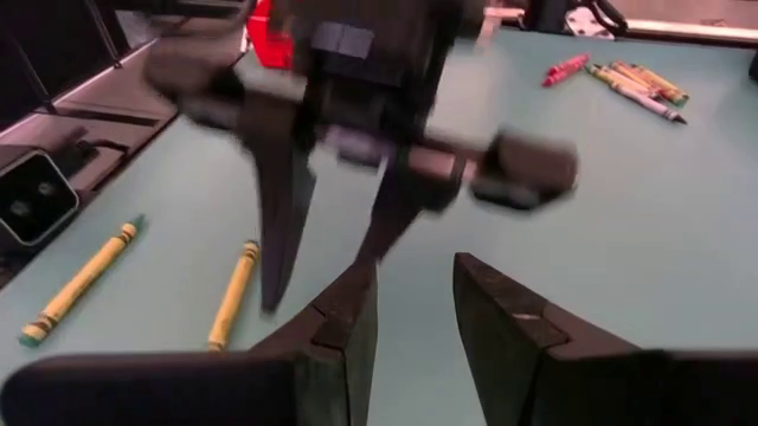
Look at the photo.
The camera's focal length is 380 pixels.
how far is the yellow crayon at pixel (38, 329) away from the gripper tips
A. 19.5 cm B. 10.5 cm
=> A
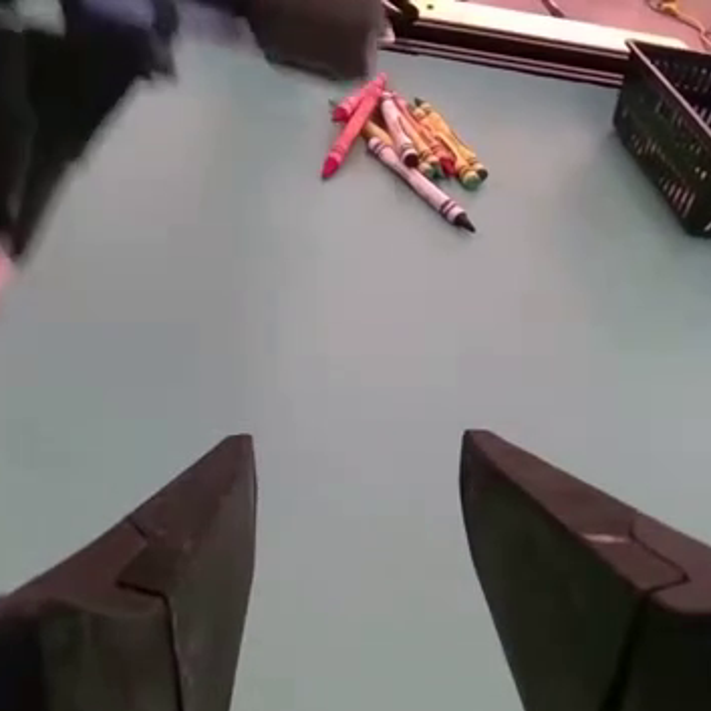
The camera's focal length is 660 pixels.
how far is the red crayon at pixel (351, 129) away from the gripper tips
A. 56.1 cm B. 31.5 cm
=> B
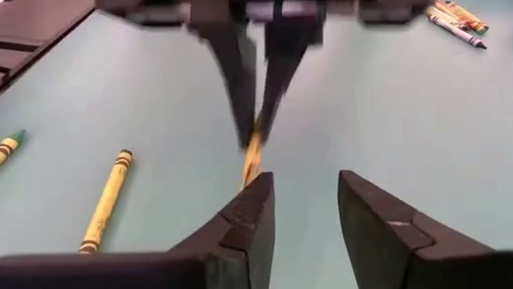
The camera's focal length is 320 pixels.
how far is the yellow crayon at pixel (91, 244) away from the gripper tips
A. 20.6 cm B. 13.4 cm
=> B
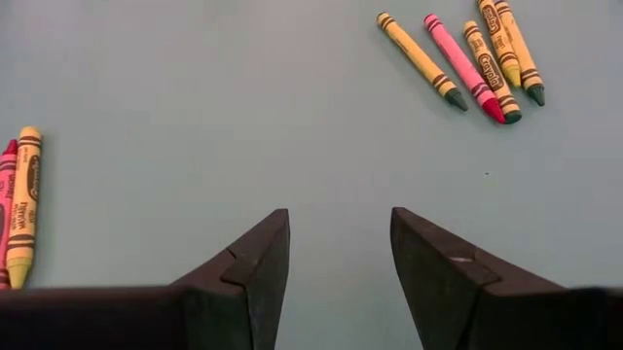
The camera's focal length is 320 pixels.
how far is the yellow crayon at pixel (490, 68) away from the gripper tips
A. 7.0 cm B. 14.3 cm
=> B
